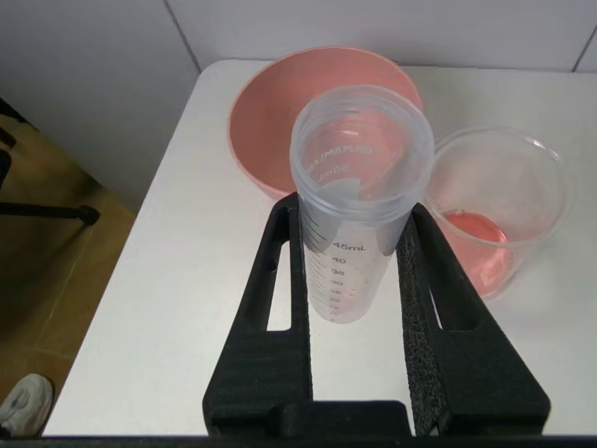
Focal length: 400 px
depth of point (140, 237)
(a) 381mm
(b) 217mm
a
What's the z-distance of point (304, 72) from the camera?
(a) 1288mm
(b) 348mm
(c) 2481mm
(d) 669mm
b
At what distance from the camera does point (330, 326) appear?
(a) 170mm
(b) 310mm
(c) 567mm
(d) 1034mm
b
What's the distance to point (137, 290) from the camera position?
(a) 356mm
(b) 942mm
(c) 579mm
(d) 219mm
a
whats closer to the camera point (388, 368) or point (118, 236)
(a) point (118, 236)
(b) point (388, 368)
b
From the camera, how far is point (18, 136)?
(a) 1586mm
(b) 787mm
a
